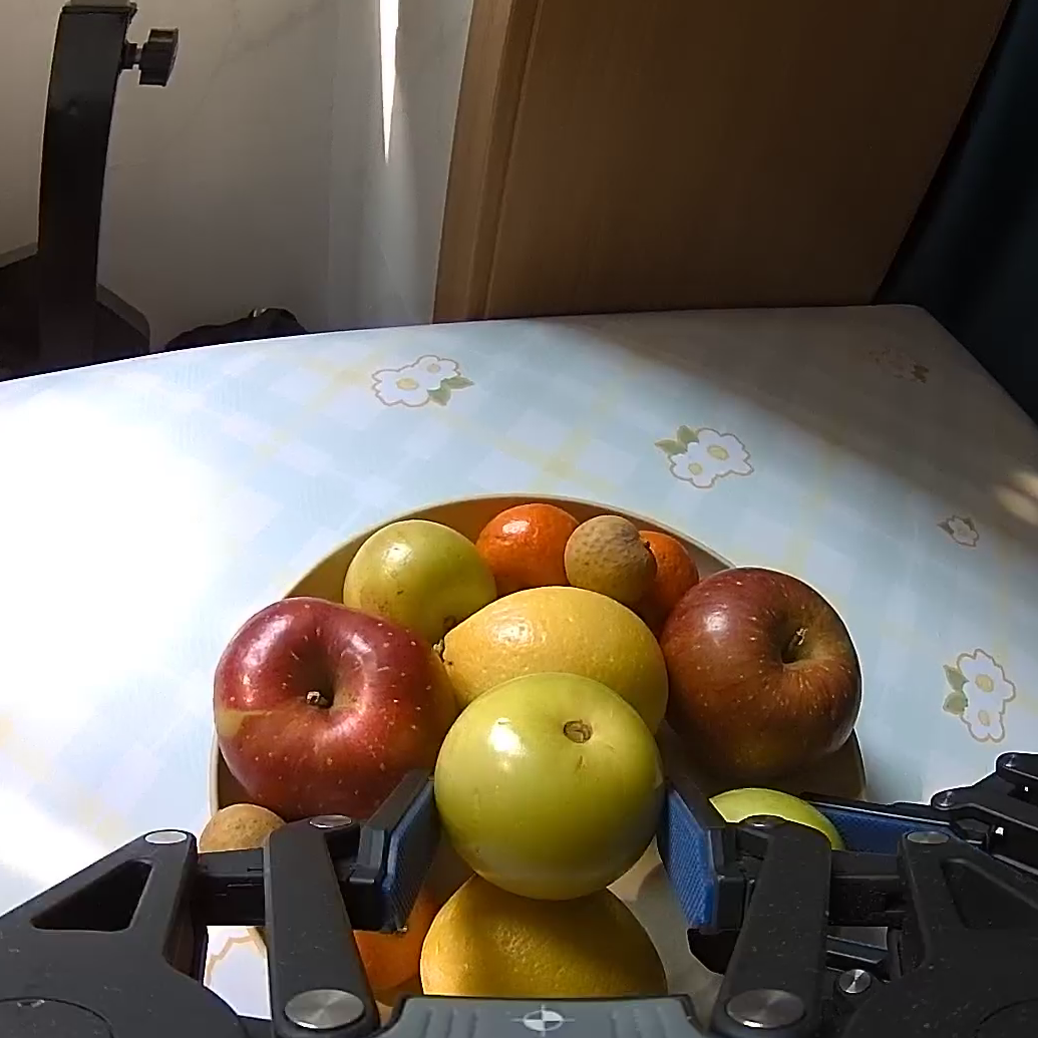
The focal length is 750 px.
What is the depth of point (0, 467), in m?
0.270
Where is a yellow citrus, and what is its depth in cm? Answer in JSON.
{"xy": [560, 640], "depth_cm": 19.7}
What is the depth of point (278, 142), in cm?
77.0
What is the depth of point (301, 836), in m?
0.099
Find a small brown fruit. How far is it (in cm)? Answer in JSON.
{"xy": [610, 555], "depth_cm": 22.2}
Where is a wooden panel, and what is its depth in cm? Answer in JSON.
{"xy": [710, 123], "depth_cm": 34.0}
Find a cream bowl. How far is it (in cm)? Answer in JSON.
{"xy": [319, 575], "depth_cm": 23.4}
